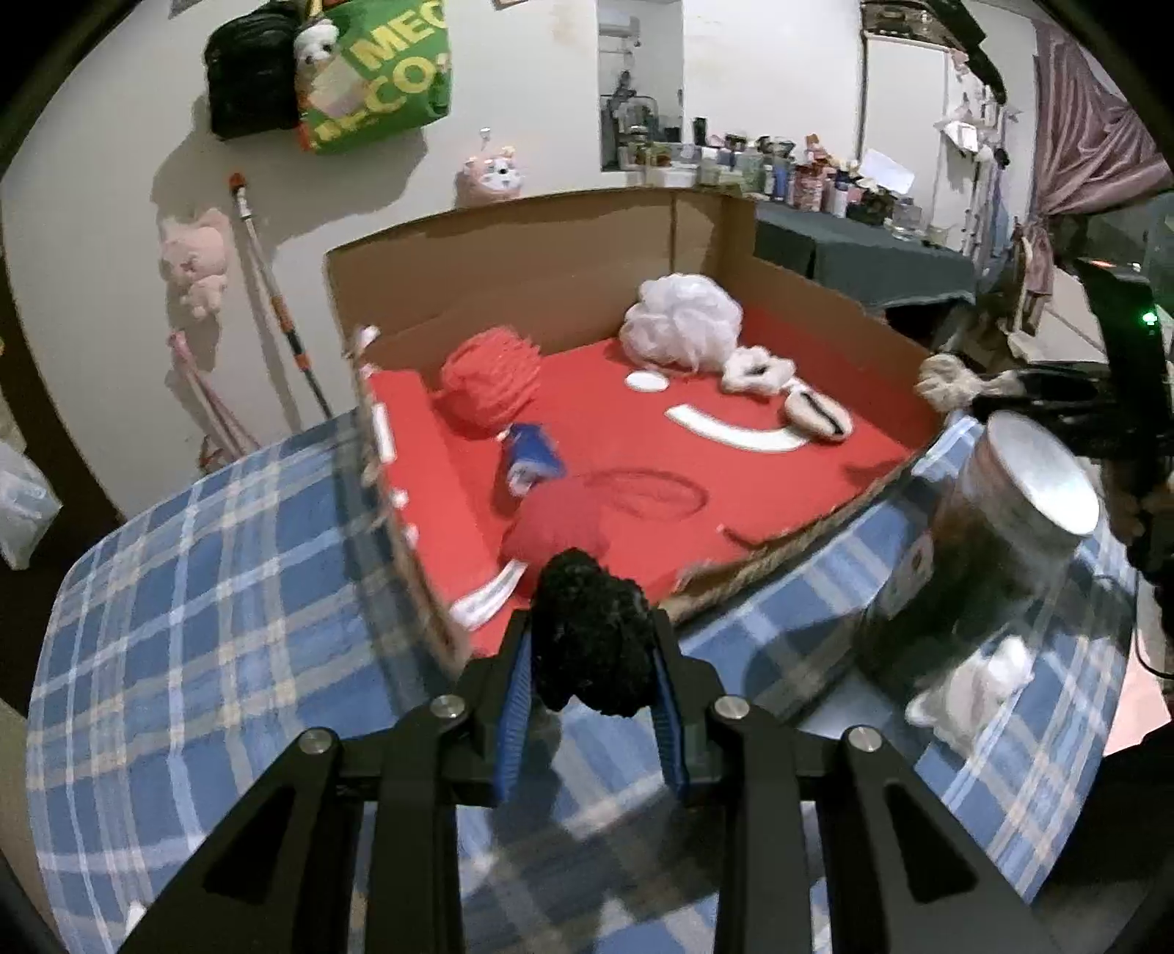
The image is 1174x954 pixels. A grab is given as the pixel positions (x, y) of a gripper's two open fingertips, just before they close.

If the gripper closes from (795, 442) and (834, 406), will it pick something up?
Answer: Yes

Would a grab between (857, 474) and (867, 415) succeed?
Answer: No

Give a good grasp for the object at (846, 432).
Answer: [[771, 404], [861, 442]]

